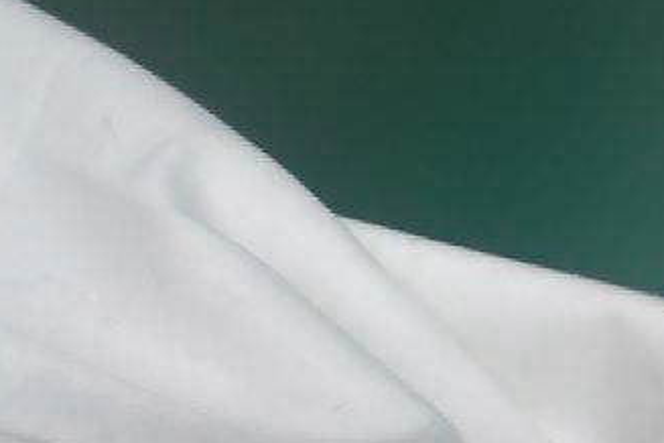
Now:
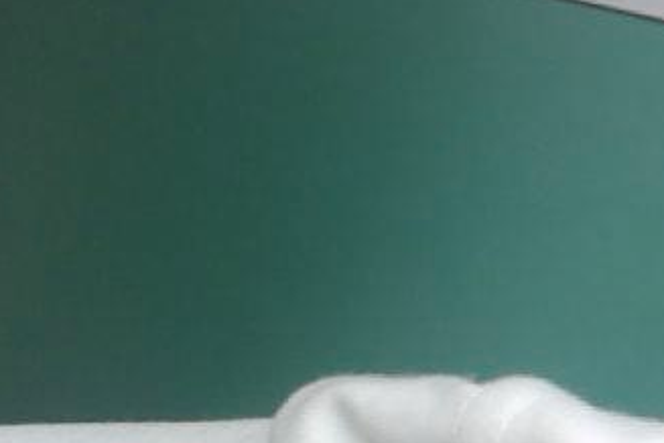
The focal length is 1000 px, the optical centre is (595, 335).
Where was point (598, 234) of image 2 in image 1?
out of view
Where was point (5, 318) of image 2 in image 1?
out of view
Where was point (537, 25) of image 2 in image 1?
out of view
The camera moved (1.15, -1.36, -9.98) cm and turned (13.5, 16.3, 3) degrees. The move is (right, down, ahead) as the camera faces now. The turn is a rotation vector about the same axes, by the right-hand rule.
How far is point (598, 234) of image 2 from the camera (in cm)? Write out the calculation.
Match in image 1: out of view, so can't triangulate
Depth by eye: about 32.2 cm
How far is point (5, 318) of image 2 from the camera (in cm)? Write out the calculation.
Match in image 1: out of view, so can't triangulate
Depth by eye: about 29.3 cm
